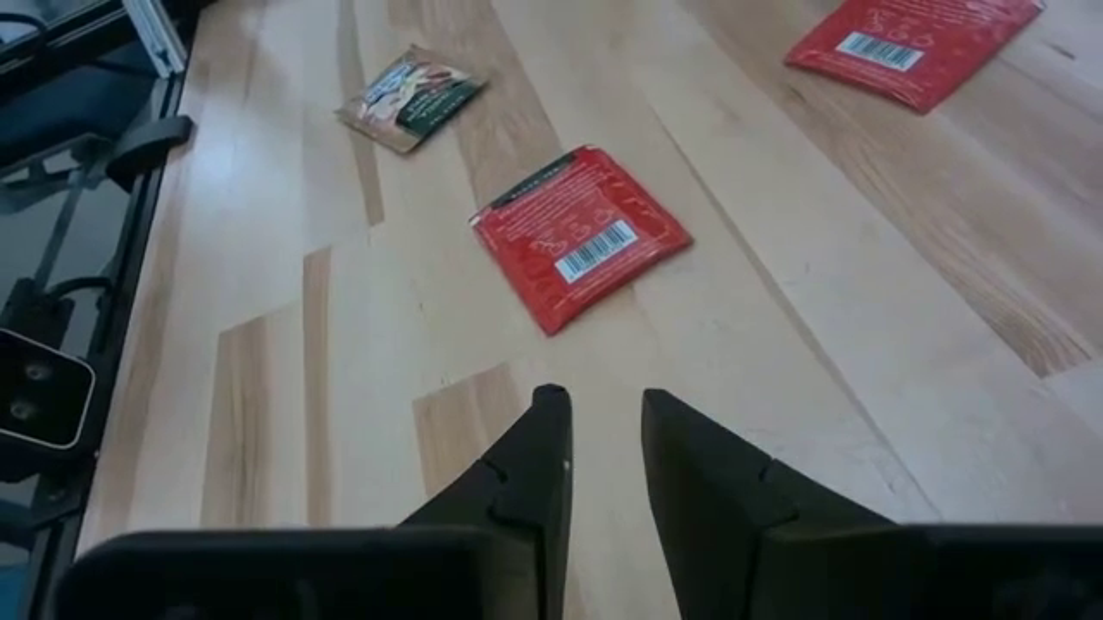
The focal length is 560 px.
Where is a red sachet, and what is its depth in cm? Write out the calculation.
Pixel: (579, 233)
Endpoints: (507, 278), (641, 188)
Size in pixels = sqrt((641 - 507)^2 + (278 - 188)^2) = 161 px
Physical size ≈ 6.4 cm
Depth = focal length * physical size / size in pixels = 560 * 6.4 / 161 = 22.3 cm
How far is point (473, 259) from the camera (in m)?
0.23
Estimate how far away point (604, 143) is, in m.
0.25
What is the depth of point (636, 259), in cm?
20.3
